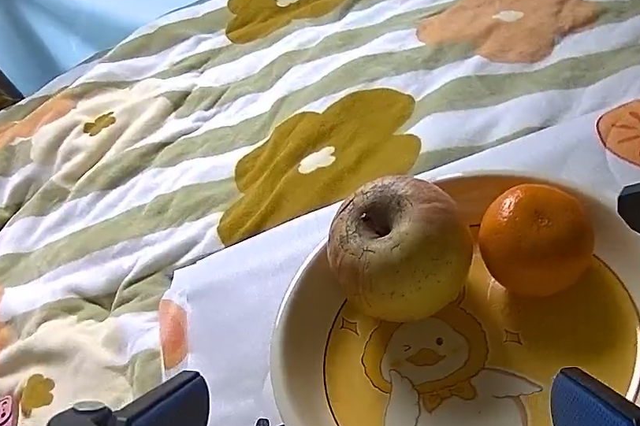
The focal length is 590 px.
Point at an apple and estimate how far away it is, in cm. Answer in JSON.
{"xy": [399, 240], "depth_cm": 26.7}
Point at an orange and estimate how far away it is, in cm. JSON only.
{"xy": [535, 236], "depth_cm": 27.2}
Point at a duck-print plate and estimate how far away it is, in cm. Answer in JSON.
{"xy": [426, 418], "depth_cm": 26.8}
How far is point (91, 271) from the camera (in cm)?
70.7
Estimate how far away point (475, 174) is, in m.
0.328
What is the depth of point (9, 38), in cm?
128.0
